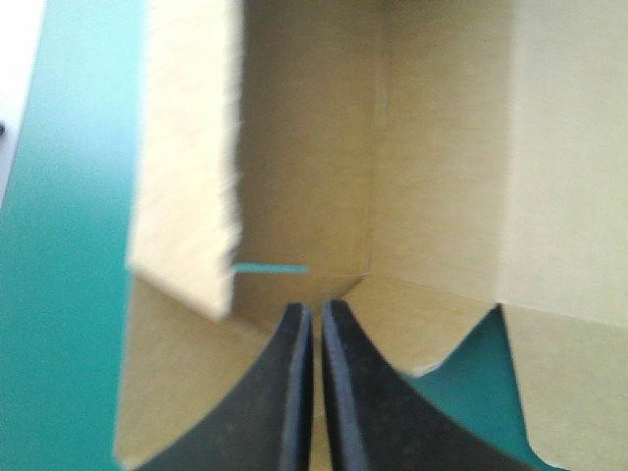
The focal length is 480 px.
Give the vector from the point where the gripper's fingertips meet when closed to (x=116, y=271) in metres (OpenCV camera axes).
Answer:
(-0.188, 0.026, 0.349)

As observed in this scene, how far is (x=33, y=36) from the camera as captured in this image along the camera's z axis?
53.4 centimetres

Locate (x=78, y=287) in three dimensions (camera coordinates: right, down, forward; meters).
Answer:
(-0.231, 0.076, 0.487)

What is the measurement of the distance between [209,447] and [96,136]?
1.592 ft

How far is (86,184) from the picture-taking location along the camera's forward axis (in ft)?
1.619

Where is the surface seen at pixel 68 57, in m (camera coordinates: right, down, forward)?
(-0.253, -0.161, 0.513)

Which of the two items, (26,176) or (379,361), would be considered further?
(26,176)

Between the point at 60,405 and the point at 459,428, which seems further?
the point at 60,405

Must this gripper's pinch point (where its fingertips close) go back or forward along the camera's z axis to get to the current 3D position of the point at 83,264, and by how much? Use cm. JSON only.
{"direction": "forward", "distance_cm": 36.6}

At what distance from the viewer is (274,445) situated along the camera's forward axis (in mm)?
63

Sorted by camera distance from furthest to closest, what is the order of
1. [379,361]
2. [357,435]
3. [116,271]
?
[116,271] → [379,361] → [357,435]

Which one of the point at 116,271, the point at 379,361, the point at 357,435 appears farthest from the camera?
the point at 116,271

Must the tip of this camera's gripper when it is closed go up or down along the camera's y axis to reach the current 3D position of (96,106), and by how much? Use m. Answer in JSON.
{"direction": "up", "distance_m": 0.138}

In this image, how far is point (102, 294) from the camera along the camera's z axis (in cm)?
47.3

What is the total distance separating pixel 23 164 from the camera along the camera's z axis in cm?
53.1

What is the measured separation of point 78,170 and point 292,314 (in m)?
0.459

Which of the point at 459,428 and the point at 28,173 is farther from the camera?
the point at 28,173

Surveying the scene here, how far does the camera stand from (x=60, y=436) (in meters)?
0.478

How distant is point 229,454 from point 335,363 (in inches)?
1.22

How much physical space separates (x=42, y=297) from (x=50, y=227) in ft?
0.240

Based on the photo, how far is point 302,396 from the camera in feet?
0.276

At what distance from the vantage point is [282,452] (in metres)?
0.062

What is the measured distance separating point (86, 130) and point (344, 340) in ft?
1.567

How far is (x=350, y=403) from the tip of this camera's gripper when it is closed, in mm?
45

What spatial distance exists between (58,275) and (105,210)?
8.7cm

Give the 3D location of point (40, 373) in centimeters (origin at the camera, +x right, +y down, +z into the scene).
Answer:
(-27.3, 16.4, 49.6)

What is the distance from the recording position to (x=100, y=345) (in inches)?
18.50
